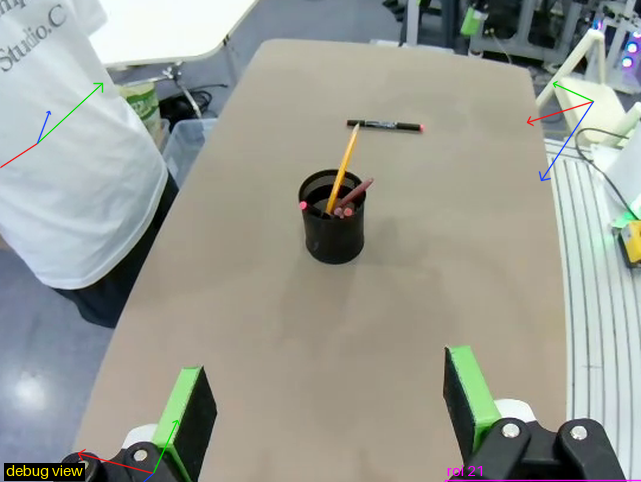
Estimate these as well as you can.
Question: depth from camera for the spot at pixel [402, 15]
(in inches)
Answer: 108.7

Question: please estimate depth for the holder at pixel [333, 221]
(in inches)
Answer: 19.8

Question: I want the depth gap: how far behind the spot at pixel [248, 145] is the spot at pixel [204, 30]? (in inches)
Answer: 10.2

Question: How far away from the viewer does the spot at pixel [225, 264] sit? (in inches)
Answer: 23.4

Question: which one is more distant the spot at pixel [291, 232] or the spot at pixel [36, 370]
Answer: spot at pixel [36, 370]

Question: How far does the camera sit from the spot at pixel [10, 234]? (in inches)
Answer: 23.7

